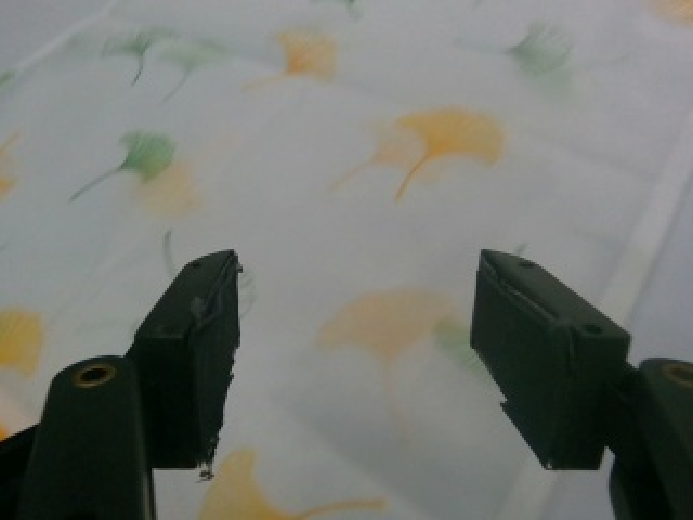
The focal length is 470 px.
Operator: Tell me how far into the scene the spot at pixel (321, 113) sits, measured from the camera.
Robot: 267 mm
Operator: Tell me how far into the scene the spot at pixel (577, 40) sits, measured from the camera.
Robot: 283 mm
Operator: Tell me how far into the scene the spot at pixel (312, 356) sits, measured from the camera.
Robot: 182 mm
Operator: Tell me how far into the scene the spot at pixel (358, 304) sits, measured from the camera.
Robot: 195 mm
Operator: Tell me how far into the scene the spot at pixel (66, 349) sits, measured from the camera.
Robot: 194 mm
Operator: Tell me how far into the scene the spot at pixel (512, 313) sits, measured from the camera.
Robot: 88 mm
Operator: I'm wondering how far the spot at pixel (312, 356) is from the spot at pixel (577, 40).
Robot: 244 mm
